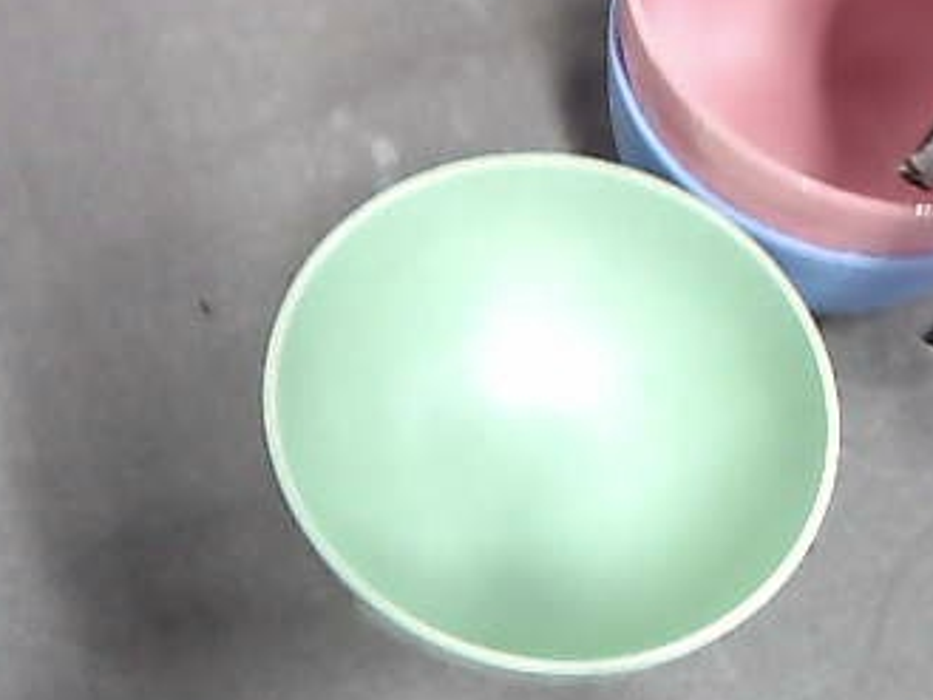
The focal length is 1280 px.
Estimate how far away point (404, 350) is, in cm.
38.1
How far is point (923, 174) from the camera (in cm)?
36.7
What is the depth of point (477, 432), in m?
0.394
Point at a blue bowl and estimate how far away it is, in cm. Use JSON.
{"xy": [820, 264], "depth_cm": 36.2}
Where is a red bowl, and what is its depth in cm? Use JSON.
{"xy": [809, 4], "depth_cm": 43.6}
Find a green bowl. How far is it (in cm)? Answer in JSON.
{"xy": [554, 409], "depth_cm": 39.7}
